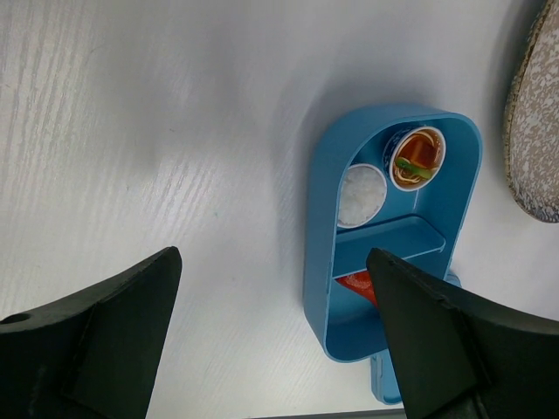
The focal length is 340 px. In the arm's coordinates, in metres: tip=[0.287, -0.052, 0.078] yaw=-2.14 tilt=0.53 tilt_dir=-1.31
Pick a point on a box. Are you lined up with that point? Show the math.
Box: at (317, 262)
Spot straight below the gripper: (235, 194)
Offset right in the picture ≈ 0.046 m
Offset up in the picture ≈ -0.046 m
Picture right, in the arm's axes = (cos(yaw), sin(yaw)) = (cos(-2.14), sin(-2.14)) = (-0.539, -0.842)
Picture up, in the arm's axes = (-sin(yaw), cos(yaw)) = (0.842, -0.539)
Move = offset right × picture right + offset up × picture up = 0.046 × (-0.539, -0.842) + (-0.046) × (0.842, -0.539) = (-0.064, -0.014) m
Target = tip + move = (0.287, -0.052) + (-0.064, -0.014) = (0.223, -0.066) m
Length of the move = √((-0.064)² + (-0.014)²) = 0.066 m
Lined up (within 0.02 m)? 0.066 ≥ 0.02, so no
